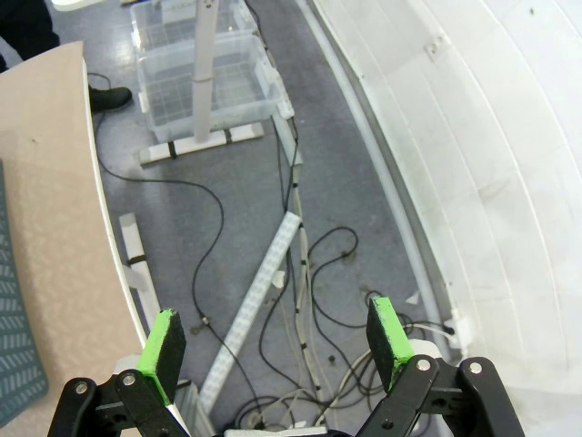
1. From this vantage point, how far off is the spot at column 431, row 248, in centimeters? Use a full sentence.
Looking through the camera, the spot at column 431, row 248 is about 130.9 centimeters away.
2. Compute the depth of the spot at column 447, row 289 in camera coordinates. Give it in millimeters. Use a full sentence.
Looking through the camera, the spot at column 447, row 289 is about 1265 millimeters away.
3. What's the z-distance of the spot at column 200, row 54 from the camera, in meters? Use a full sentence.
The spot at column 200, row 54 lies at roughly 0.723 meters from the camera.
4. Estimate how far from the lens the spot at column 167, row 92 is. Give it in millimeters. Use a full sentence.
The range from the camera to the spot at column 167, row 92 is 1219 millimeters.
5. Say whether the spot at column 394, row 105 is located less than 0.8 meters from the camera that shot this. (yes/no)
No
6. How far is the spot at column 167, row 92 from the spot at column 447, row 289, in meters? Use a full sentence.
Measured point to point, the spot at column 167, row 92 and the spot at column 447, row 289 are 1.425 meters apart.
